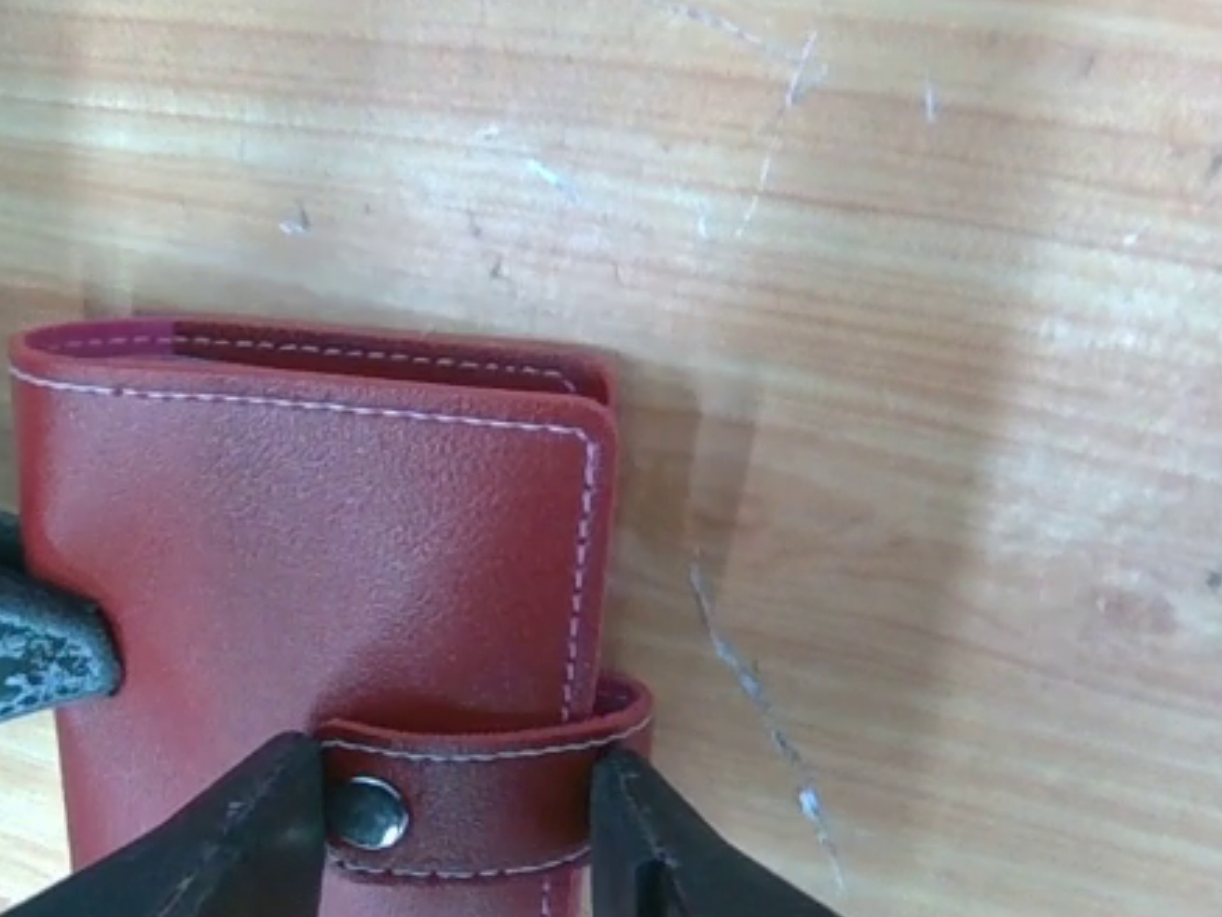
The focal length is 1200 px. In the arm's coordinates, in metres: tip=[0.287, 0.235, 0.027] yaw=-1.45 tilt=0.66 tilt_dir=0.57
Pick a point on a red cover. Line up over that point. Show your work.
Red cover: at (320, 496)
Going straight down, the gripper lands at: (454, 761)
Gap right in the picture: about -0.013 m
Gap up in the picture: about 0.035 m
Picture right, in the arm's axes = (cos(yaw), sin(yaw)) = (cos(-1.45), sin(-1.45)) = (0.121, -0.993)
Picture up, in the arm's axes = (-sin(yaw), cos(yaw)) = (0.993, 0.121)
Move = gap right * picture right + gap up * picture up = -0.013 * (0.121, -0.993) + 0.035 * (0.993, 0.121) = (0.033, 0.017) m
Goal = tip + move = (0.287, 0.235) + (0.033, 0.017) = (0.320, 0.252) m
Distance to move = sqrt(0.033^2 + 0.017^2) = 0.037 m
Lined up before moving (within 0.02 m)? 0.037 >= 0.02, so no
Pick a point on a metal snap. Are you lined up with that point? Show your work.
Metal snap: at (362, 806)
Going straight down, the gripper lands at: (454, 761)
Gap right in the picture: about -0.008 m
Gap up in the picture: about -0.002 m
Picture right, in the arm's axes = (cos(yaw), sin(yaw)) = (cos(-1.45), sin(-1.45)) = (0.121, -0.993)
Picture up, in the arm's axes = (-sin(yaw), cos(yaw)) = (0.993, 0.121)
Move = gap right * picture right + gap up * picture up = -0.008 * (0.121, -0.993) + (-0.002) * (0.993, 0.121) = (-0.003, 0.008) m
Goal = tip + move = (0.287, 0.235) + (-0.003, 0.008) = (0.284, 0.243) m
Distance to move = sqrt((-0.003)^2 + 0.008^2) = 0.009 m
Lined up (within 0.02 m)? 0.009 < 0.02, so yes
